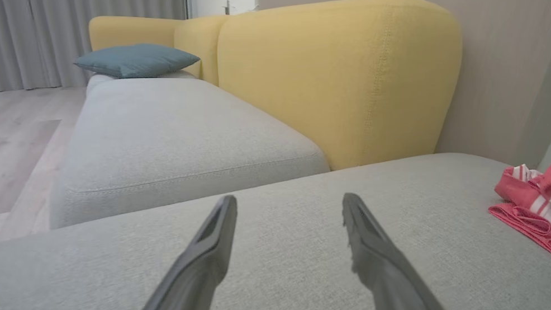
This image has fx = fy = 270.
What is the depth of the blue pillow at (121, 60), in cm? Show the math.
Real size ≈ 64.3 cm
Edge pixels: (75, 60), (198, 60)
Apparent size = 198 − 75 = 123 px
Distance from the camera = focal length × real size ÷ apparent size = 270 × 64.3 ÷ 123 = 141.1 cm
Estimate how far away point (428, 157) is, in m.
0.588
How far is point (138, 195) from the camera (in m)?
0.457
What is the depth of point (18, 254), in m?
0.251
